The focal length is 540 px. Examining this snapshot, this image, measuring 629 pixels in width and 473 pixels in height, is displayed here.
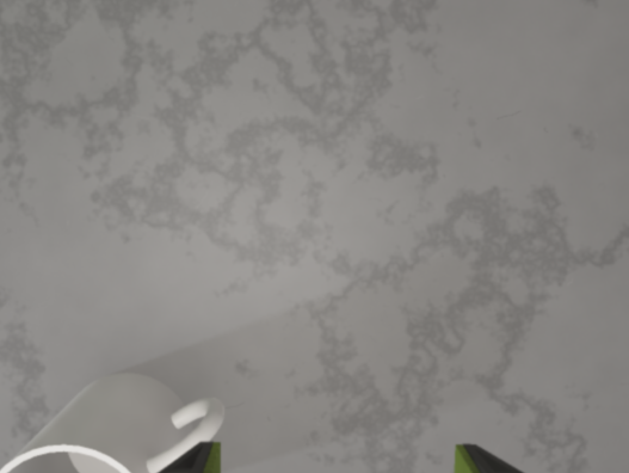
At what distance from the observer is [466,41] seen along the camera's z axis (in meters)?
0.33

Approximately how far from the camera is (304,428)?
351mm

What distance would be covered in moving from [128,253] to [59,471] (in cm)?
13.9

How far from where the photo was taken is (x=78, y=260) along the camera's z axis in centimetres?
33.4

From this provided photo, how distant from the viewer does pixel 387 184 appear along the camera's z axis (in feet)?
1.10

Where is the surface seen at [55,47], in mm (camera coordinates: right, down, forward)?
(-154, -113, 320)

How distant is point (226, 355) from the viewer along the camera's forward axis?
34.4cm

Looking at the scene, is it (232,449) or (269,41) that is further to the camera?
(232,449)

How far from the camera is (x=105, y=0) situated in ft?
1.04

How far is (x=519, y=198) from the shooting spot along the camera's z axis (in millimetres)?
338

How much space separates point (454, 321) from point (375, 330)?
5.1 cm

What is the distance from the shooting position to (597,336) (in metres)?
0.35

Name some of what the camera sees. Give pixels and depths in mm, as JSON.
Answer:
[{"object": "mug", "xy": [106, 431], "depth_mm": 269}]

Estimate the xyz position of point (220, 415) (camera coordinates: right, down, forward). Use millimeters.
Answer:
(-51, 96, 290)

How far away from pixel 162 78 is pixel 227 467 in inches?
9.85

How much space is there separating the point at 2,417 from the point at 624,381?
40.3 centimetres
